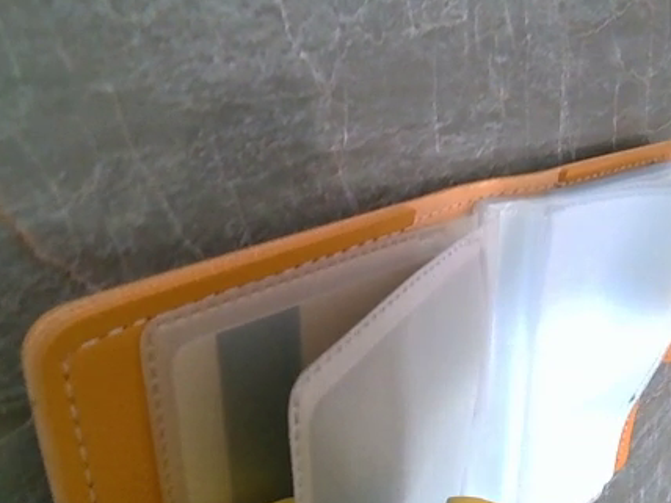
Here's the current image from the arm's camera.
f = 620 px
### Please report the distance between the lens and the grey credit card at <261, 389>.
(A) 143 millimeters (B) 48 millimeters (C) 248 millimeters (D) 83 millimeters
(D)

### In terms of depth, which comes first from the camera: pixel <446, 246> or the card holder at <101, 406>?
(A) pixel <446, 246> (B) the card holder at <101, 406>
(B)

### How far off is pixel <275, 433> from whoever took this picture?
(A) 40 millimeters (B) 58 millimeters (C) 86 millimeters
(C)

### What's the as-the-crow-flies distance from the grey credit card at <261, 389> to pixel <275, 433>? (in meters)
0.008 meters.

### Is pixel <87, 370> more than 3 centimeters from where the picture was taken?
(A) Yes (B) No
(A)

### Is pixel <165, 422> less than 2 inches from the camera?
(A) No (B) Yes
(A)

